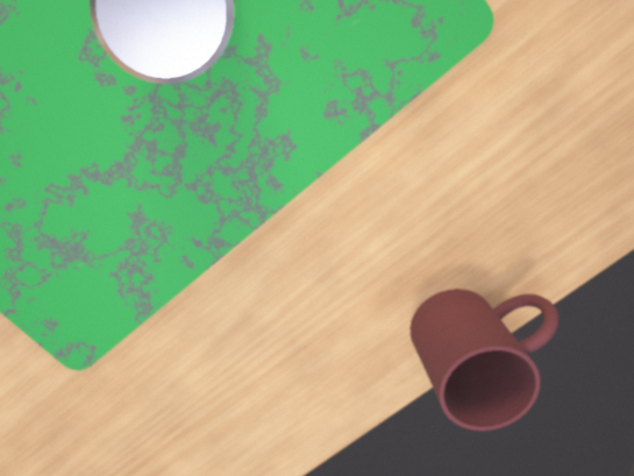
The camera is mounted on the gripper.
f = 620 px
Which object, the surface at <107, 132> or the can at <163, 12>, has more distance to the camera?

The surface at <107, 132>.

Report the depth value at the mug at <485, 375>. Use centimetres.

51.3 centimetres.

So how far away from us is the surface at <554, 100> in this picture? Use centimetres.

46.6 centimetres.

